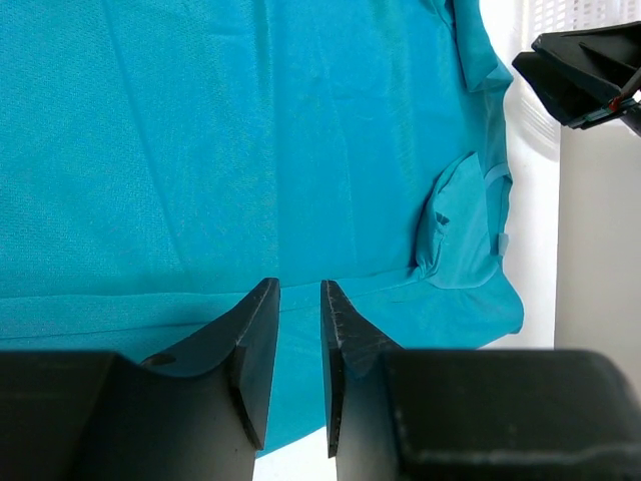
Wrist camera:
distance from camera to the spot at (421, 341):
33cm
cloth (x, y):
(298, 301)
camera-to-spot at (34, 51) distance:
14cm
